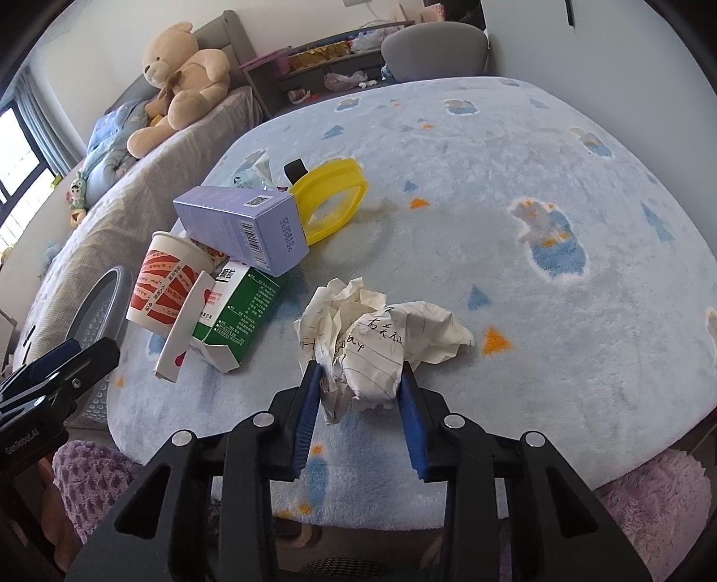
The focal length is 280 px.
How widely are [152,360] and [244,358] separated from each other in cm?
12.4

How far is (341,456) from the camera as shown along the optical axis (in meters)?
0.127

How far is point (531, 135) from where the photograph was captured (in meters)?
0.243

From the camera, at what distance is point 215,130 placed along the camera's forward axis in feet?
3.064

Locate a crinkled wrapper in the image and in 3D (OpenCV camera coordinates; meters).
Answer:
(257, 172), at (-0.092, -0.115, 0.218)

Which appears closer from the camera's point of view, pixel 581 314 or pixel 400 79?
pixel 581 314

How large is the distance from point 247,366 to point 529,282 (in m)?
0.194

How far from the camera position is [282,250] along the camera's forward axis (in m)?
0.158

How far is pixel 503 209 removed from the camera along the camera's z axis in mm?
189

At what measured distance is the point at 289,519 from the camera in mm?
114

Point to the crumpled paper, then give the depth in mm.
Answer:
(376, 334), 112 mm

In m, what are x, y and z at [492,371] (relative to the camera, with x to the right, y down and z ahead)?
(0.070, 0.038, 0.129)

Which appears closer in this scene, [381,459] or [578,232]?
[381,459]

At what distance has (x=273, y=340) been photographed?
18.0cm

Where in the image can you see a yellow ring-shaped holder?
(331,201)

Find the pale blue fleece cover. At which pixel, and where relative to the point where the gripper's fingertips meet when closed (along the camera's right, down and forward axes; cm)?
[515, 278], offset (9.8, -5.0, 2.6)

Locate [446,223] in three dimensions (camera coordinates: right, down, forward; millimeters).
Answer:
(66, -58, 196)

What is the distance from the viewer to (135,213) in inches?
23.32

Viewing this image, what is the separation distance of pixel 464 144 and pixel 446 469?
30.8cm

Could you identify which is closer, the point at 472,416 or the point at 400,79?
the point at 472,416

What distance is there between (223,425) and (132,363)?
16.4cm
